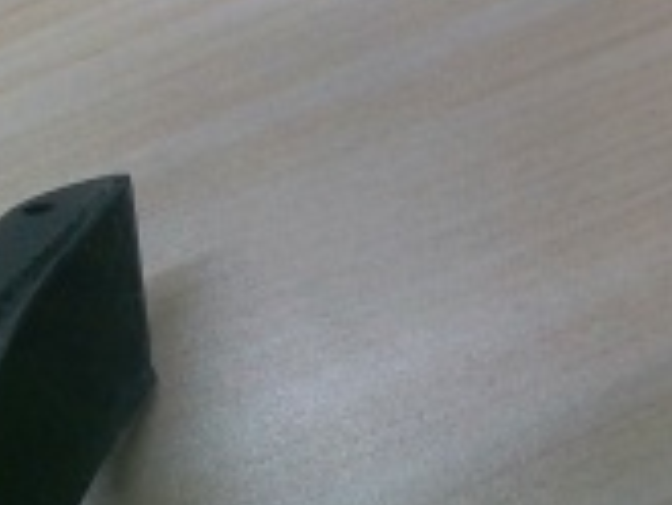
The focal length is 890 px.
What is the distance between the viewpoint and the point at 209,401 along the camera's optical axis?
0.109 metres

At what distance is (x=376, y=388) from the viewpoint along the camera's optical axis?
10.8 centimetres

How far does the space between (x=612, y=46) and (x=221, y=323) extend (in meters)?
0.067

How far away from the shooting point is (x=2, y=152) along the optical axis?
4.85 inches

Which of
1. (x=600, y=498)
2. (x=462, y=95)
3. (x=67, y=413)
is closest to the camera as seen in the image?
(x=67, y=413)

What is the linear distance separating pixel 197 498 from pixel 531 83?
69 mm

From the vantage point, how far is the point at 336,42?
126 millimetres

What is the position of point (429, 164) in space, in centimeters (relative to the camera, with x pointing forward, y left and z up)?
(11.8, -1.3, 1.2)

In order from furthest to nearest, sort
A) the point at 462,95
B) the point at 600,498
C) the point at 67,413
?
the point at 462,95 → the point at 600,498 → the point at 67,413

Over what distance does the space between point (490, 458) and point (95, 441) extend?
1.77 inches

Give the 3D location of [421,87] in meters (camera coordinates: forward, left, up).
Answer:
(0.122, -0.012, 0.023)

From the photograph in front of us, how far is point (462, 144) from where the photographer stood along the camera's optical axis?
0.119 metres

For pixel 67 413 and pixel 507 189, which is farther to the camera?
pixel 507 189

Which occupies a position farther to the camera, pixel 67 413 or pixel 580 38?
pixel 580 38

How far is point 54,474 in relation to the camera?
0.076 meters

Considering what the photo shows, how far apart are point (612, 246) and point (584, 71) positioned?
27mm

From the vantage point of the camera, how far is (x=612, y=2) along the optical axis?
0.126m

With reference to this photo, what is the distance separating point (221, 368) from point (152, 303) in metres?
0.012

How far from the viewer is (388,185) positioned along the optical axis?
4.62 inches

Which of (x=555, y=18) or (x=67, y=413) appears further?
(x=555, y=18)

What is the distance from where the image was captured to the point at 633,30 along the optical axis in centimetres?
12.4

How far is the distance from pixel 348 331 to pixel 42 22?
0.215 feet

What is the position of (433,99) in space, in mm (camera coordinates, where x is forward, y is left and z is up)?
(122, -14, 21)
